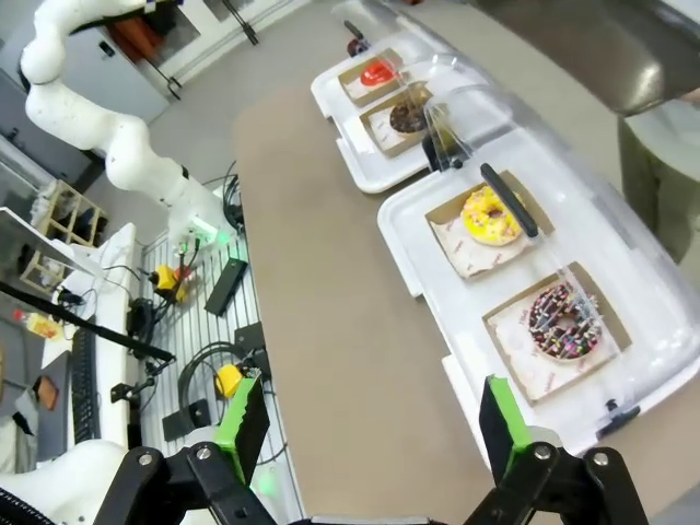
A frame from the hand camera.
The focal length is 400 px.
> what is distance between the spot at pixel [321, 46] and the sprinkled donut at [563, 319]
About 263.1 centimeters
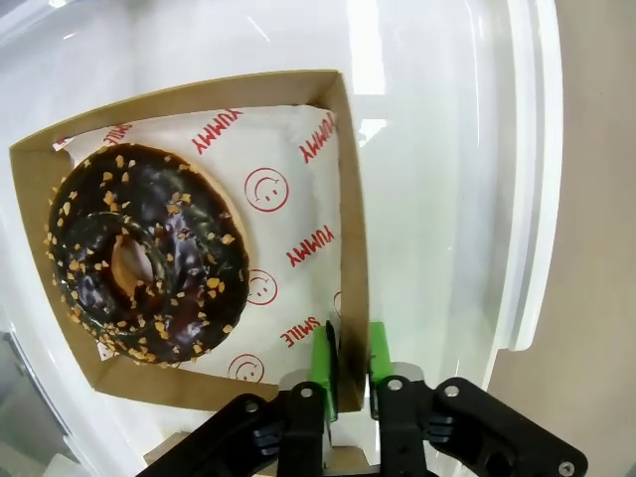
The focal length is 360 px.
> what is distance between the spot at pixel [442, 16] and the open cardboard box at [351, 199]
About 8.1 centimeters
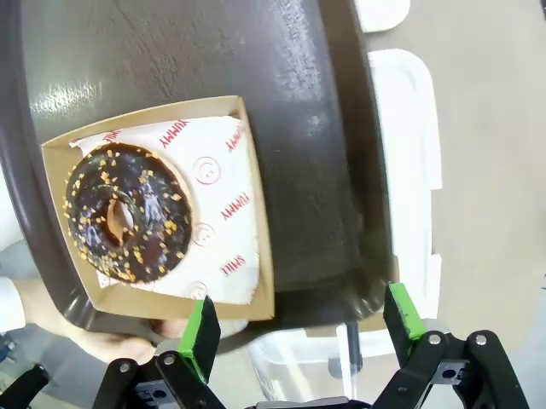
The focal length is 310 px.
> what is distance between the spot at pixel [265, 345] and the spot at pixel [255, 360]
About 5.2 centimeters
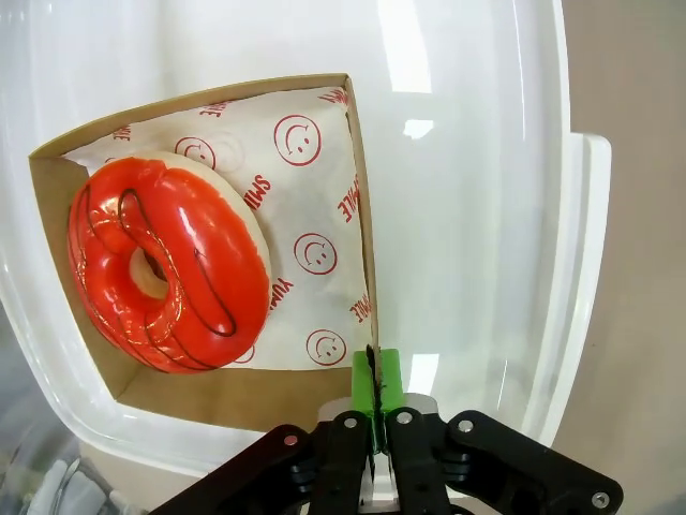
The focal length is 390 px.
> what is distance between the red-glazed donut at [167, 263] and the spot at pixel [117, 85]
About 8.0 centimeters
